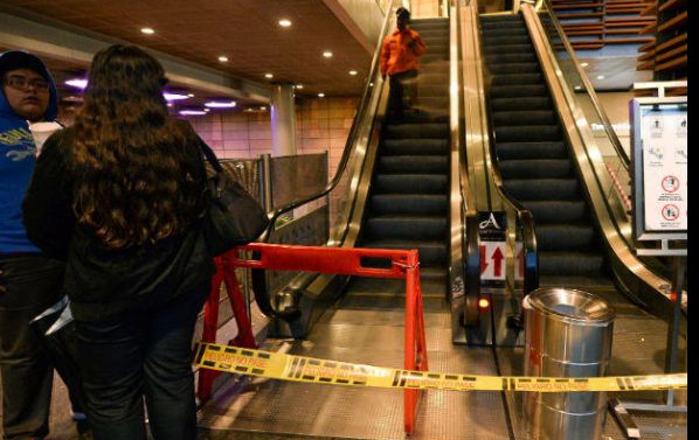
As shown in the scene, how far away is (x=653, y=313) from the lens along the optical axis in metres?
4.26

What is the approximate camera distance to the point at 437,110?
8268 mm

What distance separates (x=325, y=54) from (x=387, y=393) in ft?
31.5

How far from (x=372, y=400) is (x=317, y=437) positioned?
1.58 feet

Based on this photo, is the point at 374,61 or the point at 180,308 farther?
the point at 374,61

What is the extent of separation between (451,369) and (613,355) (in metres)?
1.11

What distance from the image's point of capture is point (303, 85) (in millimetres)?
16777

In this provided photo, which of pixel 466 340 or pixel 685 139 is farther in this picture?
pixel 466 340

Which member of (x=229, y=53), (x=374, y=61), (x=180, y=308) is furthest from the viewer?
(x=229, y=53)

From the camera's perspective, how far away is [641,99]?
2603 millimetres

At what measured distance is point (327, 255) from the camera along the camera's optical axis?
2873 mm

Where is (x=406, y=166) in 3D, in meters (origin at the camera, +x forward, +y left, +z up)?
(6.92, -0.75, 0.72)

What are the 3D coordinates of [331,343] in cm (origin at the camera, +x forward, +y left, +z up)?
(385, 14, -94)

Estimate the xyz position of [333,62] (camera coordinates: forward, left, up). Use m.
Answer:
(12.39, 0.40, 3.82)

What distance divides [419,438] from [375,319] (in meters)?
1.81

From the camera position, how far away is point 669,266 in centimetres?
473

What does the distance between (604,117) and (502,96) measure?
72.2 inches

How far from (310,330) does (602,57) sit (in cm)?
1035

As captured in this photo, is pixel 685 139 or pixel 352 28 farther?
pixel 352 28

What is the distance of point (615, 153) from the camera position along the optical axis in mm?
6149

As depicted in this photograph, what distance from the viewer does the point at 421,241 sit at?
5812 millimetres

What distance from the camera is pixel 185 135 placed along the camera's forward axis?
5.83ft

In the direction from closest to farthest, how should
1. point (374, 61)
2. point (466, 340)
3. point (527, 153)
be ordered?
point (466, 340) < point (527, 153) < point (374, 61)
